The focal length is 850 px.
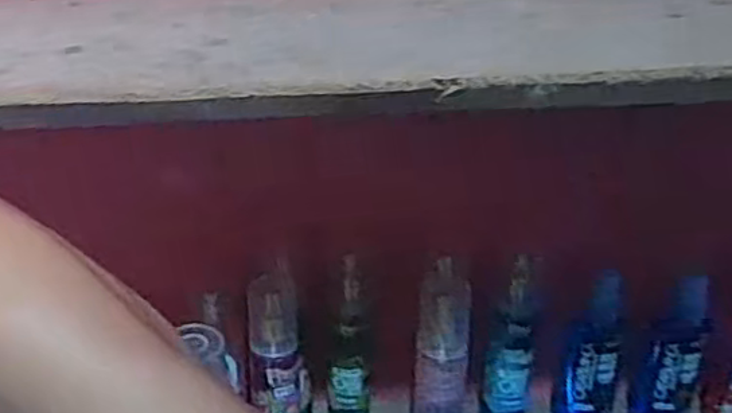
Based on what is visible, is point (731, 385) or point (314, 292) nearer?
point (314, 292)

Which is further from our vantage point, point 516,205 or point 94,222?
point 516,205

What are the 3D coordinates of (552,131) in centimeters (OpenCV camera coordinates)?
(13.7, -5.6, 67.1)

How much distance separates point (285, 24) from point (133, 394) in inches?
9.43

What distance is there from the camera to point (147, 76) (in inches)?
14.07

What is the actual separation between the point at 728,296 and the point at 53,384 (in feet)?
2.01

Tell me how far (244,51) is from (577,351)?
0.40m

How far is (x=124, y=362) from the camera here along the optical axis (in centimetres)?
25.0

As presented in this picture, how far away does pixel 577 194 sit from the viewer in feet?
2.25

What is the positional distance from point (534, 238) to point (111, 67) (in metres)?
0.44

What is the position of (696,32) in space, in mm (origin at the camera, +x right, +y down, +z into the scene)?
(150, -80, 423)

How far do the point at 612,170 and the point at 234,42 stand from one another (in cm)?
36.1

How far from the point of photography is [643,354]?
0.69 metres

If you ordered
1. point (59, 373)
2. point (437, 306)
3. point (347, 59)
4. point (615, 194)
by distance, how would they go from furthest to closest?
point (615, 194)
point (437, 306)
point (347, 59)
point (59, 373)

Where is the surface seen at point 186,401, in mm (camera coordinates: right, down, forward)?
(-55, 60, 255)

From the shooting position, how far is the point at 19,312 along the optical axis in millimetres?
252

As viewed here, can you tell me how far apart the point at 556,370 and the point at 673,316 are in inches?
4.06

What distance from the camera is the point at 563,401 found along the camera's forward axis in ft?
2.37

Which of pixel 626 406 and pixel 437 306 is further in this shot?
pixel 626 406

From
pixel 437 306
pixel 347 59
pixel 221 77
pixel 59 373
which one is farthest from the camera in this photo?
pixel 437 306

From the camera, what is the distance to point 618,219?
678 mm

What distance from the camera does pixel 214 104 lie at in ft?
1.12

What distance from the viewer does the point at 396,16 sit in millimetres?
446
